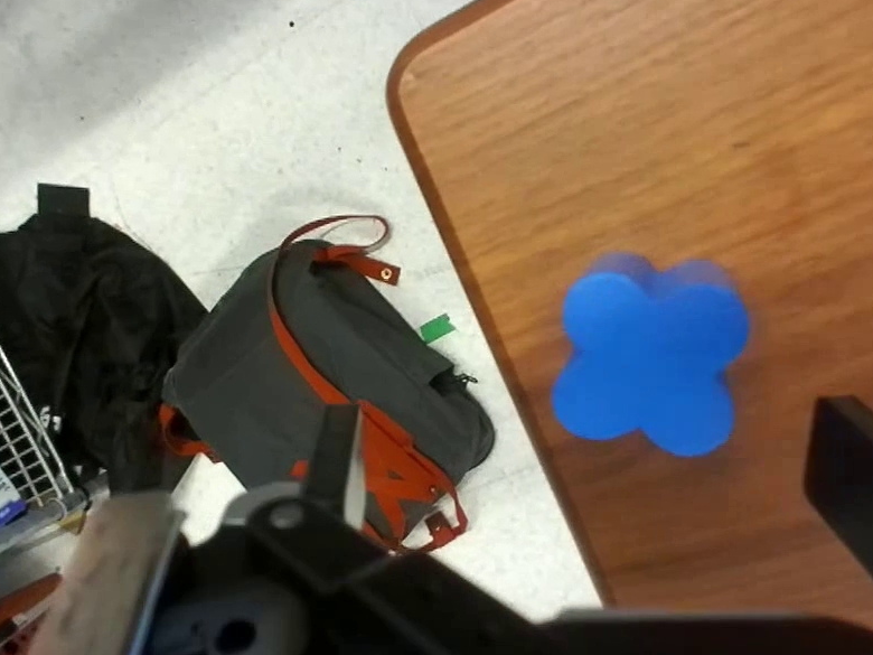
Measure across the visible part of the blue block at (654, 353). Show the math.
True size ~ 3.3 cm
Edges: (570, 344), (733, 363)
Apparent size = sqrt((733 - 570)**2 + (363 - 344)**2) = 164 px
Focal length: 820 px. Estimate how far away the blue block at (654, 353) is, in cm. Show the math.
Depth = focal length * true size / apparent size = 820 * 3.3 / 164 = 16.5 cm
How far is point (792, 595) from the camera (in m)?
0.216
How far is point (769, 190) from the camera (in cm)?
19.4
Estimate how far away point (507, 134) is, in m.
0.207
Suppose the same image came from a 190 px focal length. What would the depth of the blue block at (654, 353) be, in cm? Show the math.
Depth = focal length * true size / apparent size = 190 * 3.3 / 164 = 3.8 cm
